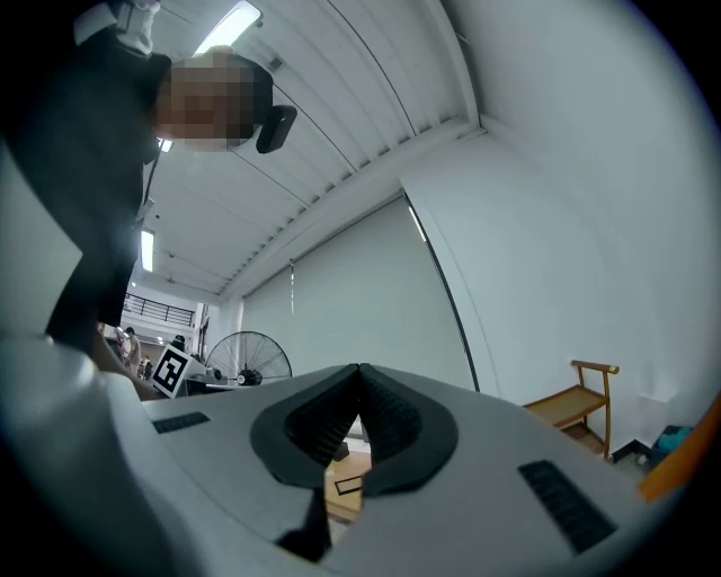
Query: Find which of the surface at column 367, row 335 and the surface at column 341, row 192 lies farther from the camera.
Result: the surface at column 341, row 192
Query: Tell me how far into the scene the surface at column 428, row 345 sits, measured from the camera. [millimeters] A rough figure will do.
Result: 1066 mm
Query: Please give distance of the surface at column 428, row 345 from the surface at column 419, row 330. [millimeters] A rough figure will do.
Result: 117 mm
